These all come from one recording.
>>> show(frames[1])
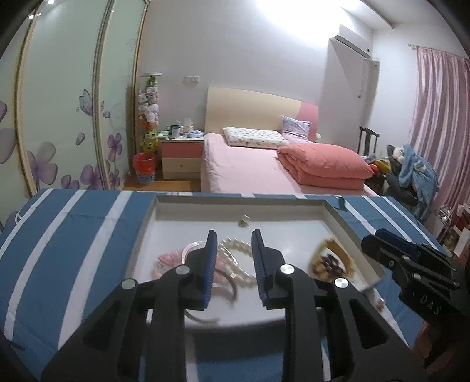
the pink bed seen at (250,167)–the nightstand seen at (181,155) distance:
0.86 meters
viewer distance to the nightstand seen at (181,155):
1.82 meters
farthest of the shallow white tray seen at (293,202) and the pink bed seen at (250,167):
the pink bed
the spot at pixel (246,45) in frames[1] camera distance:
1.61 meters
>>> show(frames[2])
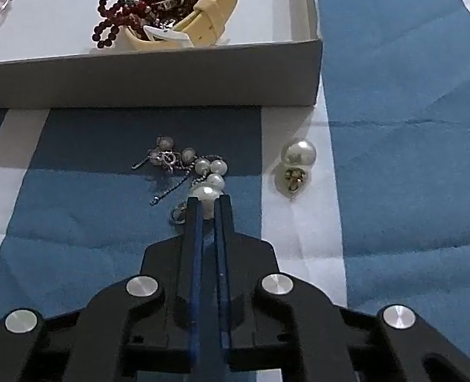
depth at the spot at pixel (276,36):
0.18 meters
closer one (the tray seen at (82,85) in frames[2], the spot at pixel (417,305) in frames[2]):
the spot at pixel (417,305) in frames[2]
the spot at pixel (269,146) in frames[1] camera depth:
1.77 meters
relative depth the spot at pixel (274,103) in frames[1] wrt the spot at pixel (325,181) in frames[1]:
0.81 meters
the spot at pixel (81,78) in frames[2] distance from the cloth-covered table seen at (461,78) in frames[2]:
0.18 meters
